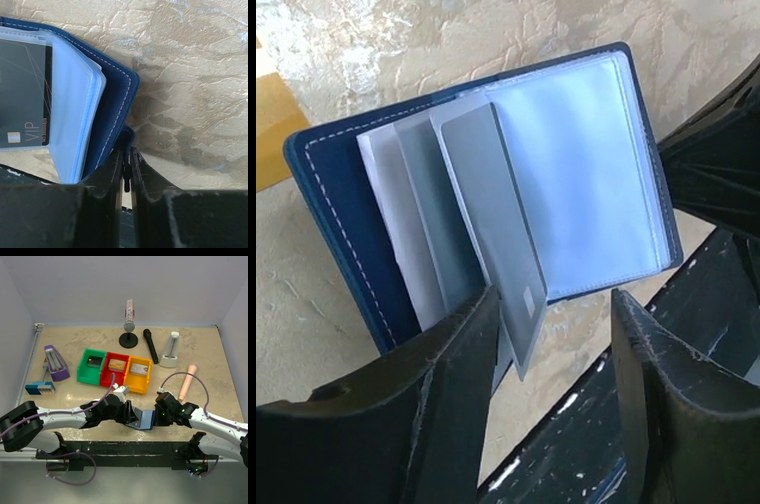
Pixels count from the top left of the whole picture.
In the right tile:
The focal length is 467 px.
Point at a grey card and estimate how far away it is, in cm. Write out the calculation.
Position in the image: (494, 217)
Endpoints: (464, 114), (531, 349)
Size in pixels = √((531 − 464)² + (349 − 114)²) = 244 px
Physical size ≈ 8.5 cm
Depth = focal length × physical size ÷ size in pixels = 467 × 8.5 ÷ 244 = 16.3 cm
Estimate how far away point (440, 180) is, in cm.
14.1
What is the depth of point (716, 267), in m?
0.305
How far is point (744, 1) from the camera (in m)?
0.303
